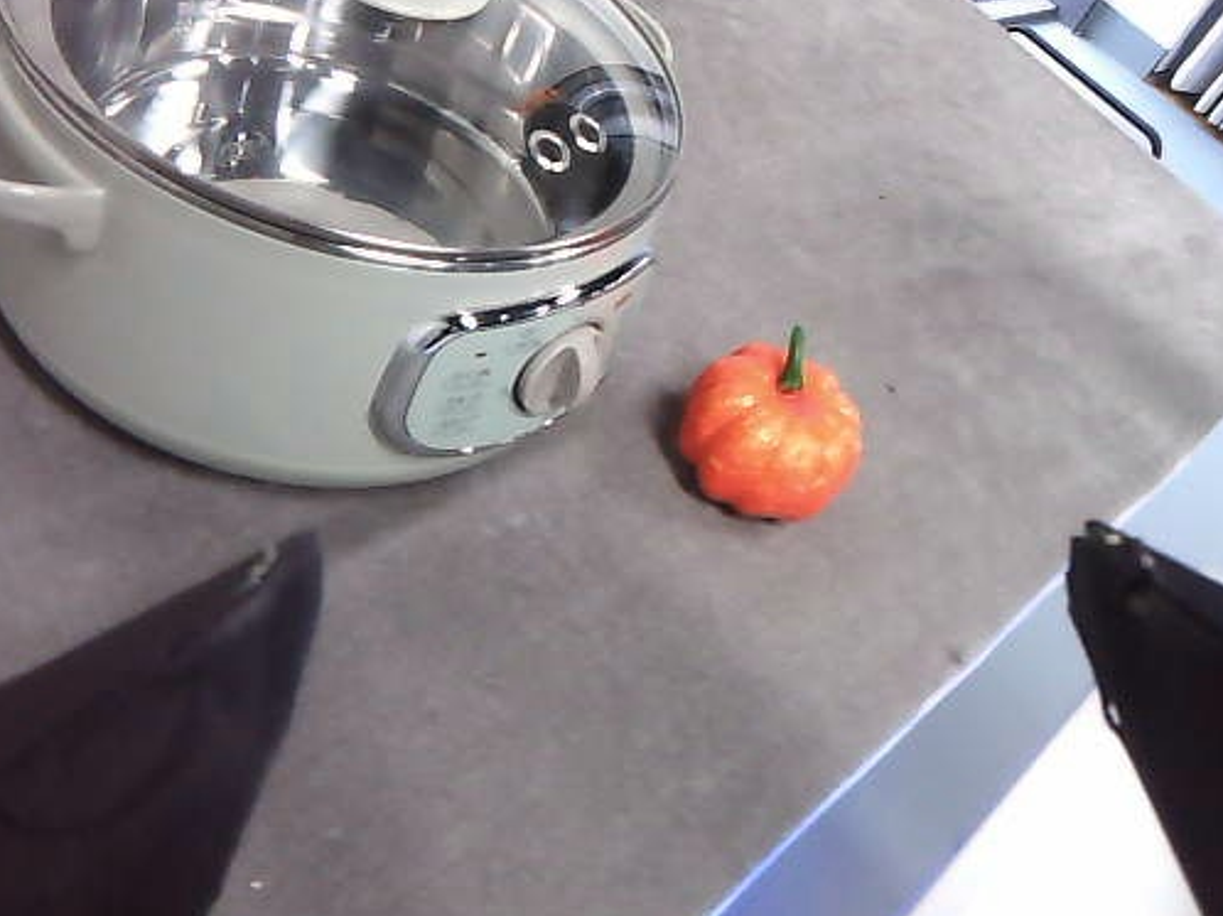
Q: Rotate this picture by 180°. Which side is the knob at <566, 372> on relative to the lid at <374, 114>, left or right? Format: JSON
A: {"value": "left"}
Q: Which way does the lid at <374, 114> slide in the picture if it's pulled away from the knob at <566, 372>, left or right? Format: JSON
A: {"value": "left"}
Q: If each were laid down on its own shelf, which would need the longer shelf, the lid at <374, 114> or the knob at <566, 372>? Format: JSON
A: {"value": "the lid"}
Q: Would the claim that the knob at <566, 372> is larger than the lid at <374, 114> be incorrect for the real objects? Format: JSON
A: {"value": "yes"}
